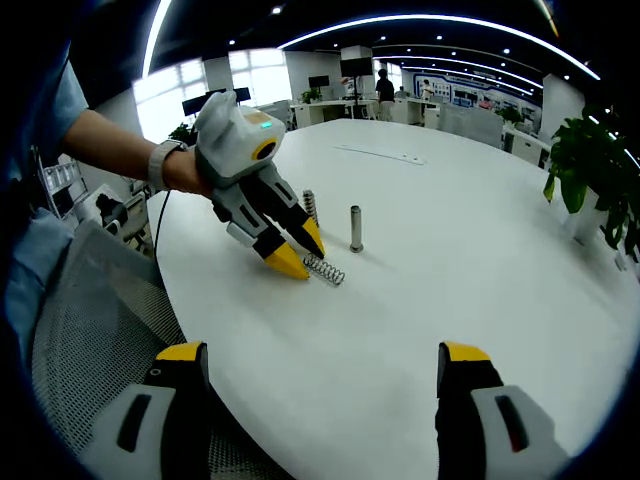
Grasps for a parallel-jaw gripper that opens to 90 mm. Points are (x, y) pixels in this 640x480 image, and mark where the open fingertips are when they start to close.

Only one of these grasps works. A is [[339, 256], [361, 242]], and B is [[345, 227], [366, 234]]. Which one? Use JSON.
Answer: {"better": "B", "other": "misses"}

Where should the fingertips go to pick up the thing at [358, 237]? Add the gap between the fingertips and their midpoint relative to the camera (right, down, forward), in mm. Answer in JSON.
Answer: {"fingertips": [[345, 236], [365, 225]], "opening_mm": 32, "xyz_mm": [38, -20, 246]}

